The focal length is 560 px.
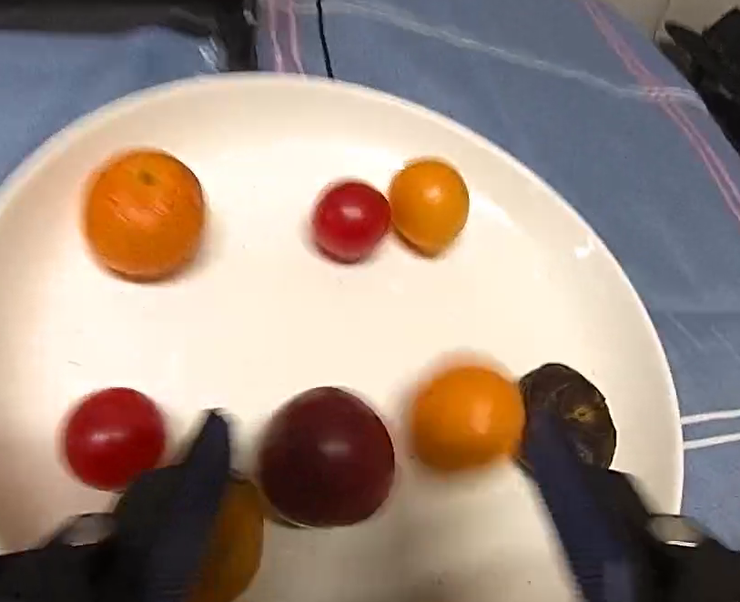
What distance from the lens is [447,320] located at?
22.2cm

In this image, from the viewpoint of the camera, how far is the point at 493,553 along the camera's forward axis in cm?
17.0

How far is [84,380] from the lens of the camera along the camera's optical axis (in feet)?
0.522

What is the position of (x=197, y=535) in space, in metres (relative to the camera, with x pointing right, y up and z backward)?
(-0.030, -0.040, -0.087)

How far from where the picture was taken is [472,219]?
250mm

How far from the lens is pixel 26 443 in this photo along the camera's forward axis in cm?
13.4

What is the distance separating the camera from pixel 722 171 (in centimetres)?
39.6

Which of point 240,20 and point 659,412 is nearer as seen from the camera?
point 659,412

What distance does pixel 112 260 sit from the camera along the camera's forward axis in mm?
172

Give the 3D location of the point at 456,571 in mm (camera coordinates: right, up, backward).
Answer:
(27, -87, -163)

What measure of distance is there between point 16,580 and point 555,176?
1.067 ft

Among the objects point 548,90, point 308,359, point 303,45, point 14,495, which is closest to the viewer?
point 14,495

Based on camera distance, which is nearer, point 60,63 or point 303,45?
point 60,63

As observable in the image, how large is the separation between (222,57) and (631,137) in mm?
300

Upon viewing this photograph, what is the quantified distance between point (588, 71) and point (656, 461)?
0.367m

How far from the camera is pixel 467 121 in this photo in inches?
12.67

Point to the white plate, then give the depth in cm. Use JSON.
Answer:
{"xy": [7, 265], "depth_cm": 15.0}

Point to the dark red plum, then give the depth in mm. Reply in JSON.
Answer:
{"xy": [328, 456], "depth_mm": 136}
